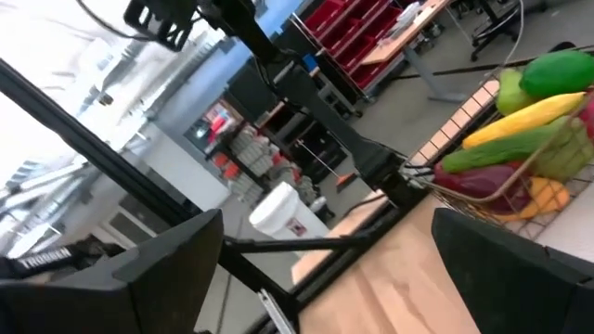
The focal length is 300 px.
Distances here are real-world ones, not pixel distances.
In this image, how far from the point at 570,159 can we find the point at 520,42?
284.4 centimetres

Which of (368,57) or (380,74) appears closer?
(368,57)

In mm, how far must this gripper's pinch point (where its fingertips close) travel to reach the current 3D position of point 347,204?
2655

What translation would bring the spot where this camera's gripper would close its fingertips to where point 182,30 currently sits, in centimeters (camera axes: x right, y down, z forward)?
(-12.8, -15.9, 19.4)

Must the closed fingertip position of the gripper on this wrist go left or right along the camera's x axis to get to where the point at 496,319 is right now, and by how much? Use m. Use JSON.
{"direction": "right", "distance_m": 0.041}

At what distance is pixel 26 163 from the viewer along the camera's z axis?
141.75 inches

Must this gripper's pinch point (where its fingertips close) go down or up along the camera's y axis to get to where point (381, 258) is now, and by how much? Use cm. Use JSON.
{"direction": "down", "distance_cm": 16.3}

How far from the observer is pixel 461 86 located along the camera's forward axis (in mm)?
2736

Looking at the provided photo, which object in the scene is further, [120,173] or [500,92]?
[120,173]

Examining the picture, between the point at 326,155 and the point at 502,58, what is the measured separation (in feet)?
6.392

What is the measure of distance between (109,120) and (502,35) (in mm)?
4871

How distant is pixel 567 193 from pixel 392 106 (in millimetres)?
3516

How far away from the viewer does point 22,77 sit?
51.2cm

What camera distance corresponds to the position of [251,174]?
261.7cm

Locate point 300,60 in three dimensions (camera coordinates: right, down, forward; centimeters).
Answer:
(0.4, -23.0, 63.8)

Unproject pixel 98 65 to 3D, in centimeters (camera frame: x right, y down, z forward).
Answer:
(-231.2, -119.9, 345.1)

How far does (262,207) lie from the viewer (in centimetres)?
243.6

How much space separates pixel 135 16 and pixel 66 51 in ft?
12.710

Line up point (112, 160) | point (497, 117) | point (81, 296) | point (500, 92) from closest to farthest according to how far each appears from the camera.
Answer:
point (81, 296) < point (500, 92) < point (112, 160) < point (497, 117)

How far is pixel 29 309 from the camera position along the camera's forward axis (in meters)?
0.039

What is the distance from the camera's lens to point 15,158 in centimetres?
340.4

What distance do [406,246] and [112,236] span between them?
17.925ft

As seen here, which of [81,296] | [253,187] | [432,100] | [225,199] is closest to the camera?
[81,296]

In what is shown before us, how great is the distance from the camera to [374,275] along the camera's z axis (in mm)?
589

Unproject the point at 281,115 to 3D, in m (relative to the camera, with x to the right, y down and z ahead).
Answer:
(-0.228, -0.734, 4.147)

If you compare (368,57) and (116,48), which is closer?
(368,57)

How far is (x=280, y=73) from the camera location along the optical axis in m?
0.625
